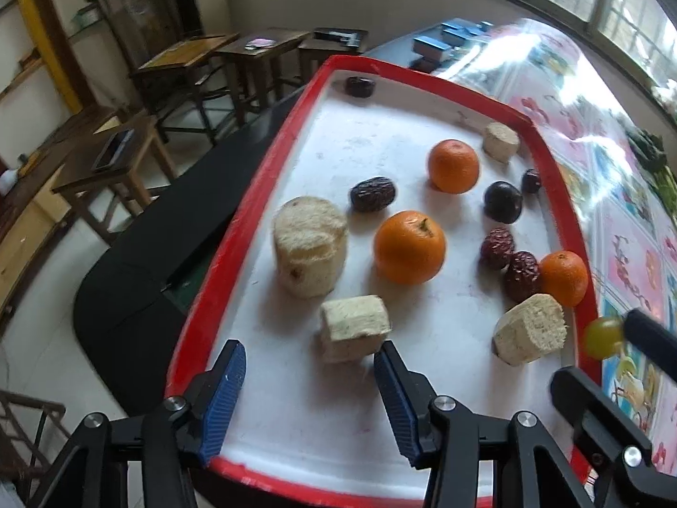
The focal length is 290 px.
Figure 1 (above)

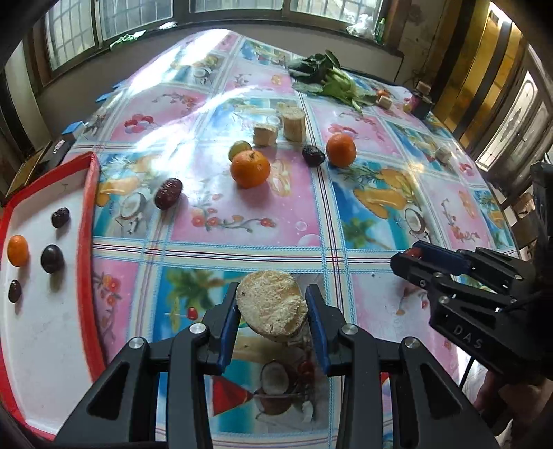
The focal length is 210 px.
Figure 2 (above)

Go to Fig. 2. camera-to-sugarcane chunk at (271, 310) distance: 4 in
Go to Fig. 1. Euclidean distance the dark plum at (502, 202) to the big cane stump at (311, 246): 5 in
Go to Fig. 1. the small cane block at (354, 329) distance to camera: 4 in
